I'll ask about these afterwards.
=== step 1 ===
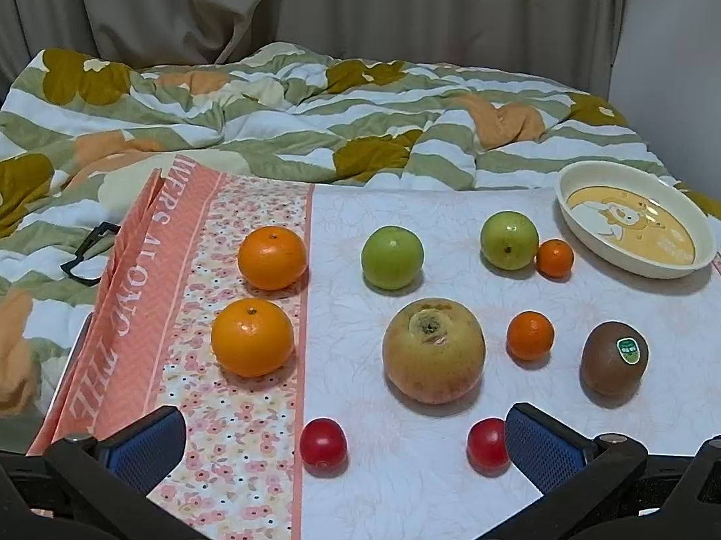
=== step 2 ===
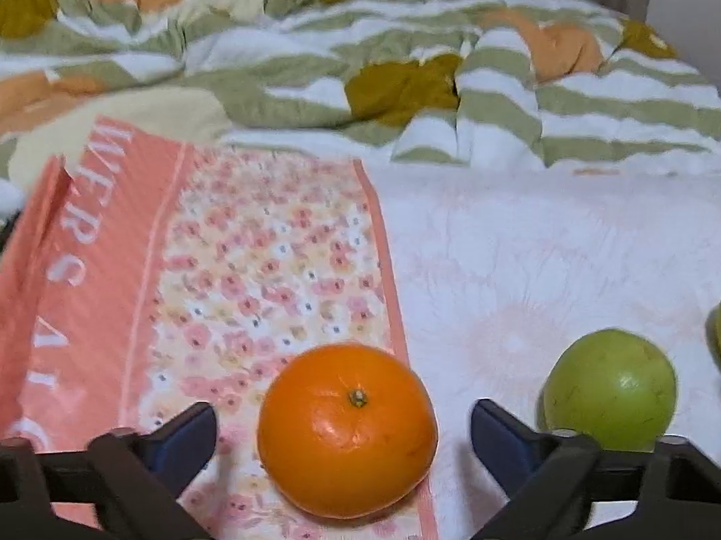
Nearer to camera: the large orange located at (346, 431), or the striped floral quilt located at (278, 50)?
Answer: The large orange.
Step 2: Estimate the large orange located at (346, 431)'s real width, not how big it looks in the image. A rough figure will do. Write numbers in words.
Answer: Fifty-eight millimetres.
